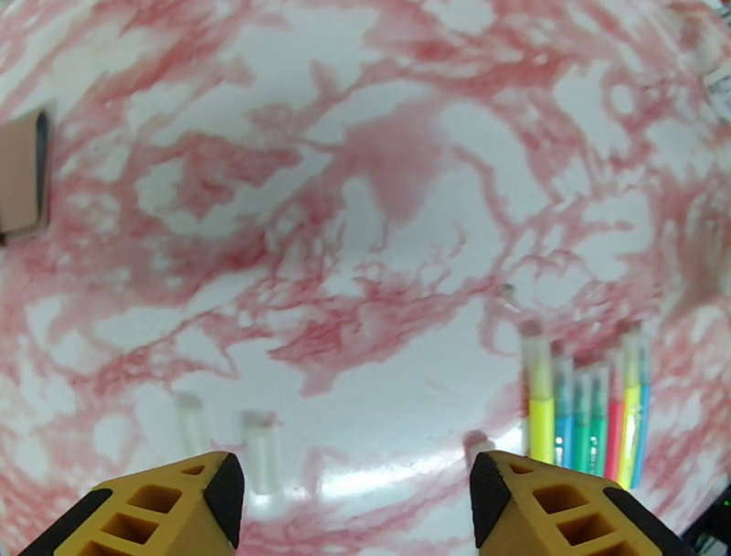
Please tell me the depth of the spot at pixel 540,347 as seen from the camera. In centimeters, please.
about 19.4 cm
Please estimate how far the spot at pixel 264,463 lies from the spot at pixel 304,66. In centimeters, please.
about 21.4 cm
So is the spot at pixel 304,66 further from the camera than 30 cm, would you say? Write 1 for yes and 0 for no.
0
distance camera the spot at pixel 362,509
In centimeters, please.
about 19.5 cm
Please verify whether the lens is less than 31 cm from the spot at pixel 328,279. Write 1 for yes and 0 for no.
1
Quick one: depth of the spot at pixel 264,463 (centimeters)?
about 18.8 cm
